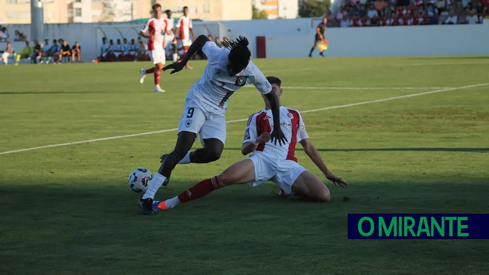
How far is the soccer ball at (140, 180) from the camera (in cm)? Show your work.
Opposite edges: (128, 177), (152, 177)
True size ≈ 23.7 cm
Size in the image = 152 - 128 = 24 px
Focal length ≈ 800 px
Depth = focal length · true size / size in the image = 800 · 23.7 / 24 = 790.0 cm
